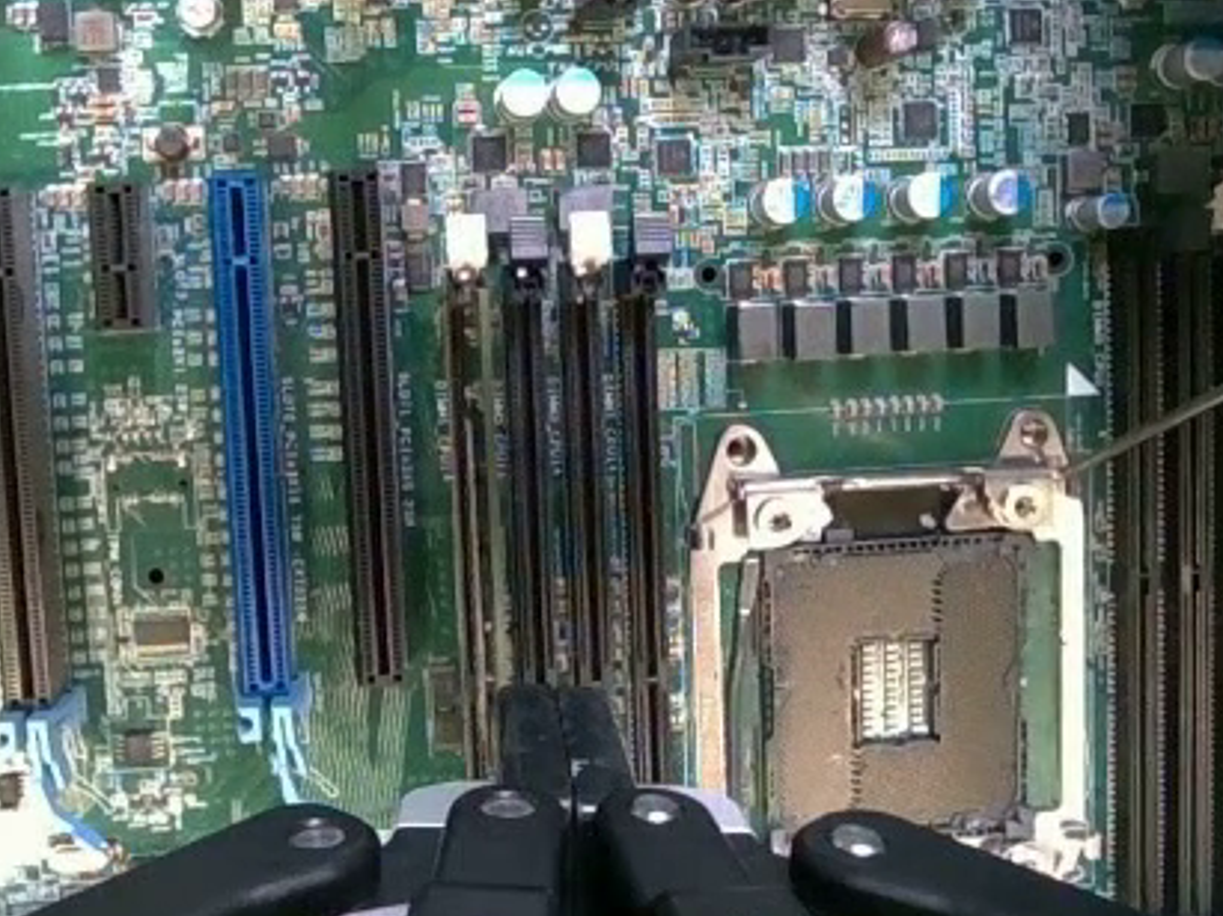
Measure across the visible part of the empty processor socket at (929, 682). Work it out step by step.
Actual size: about 4.9 cm
Edge pixels: (769, 682), (1019, 682)
Size in pixels = 1019 - 769 = 250 px
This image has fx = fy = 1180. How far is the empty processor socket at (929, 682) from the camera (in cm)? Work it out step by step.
Depth = focal length * actual size / size in pixels = 1180 * 4.9 / 250 = 23.1 cm
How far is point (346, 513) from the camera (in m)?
0.213
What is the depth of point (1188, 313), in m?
0.217
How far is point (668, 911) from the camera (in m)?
0.091
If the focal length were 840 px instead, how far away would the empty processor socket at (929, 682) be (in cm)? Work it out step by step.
Depth = focal length * actual size / size in pixels = 840 * 4.9 / 250 = 16.5 cm
